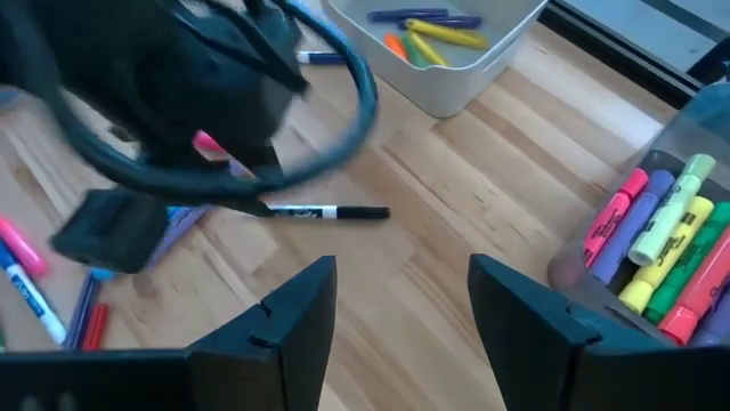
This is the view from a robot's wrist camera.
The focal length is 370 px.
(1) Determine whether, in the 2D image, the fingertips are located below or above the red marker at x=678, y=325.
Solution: Above.
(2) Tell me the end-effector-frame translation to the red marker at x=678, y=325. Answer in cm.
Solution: right by 20.3, down by 11.2 and forward by 11.4
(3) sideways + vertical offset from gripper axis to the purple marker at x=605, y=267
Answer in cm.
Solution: right by 17.1 and down by 9.0
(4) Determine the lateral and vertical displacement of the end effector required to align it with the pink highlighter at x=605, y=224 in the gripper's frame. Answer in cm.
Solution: right by 17.8 and down by 6.3
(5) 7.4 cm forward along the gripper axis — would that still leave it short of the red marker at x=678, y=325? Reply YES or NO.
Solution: YES.
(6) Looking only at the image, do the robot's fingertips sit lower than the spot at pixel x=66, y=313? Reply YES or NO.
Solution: NO.
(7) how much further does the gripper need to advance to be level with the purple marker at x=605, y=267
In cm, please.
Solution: 15.6
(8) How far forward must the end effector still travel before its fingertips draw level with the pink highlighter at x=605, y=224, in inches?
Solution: 7.0
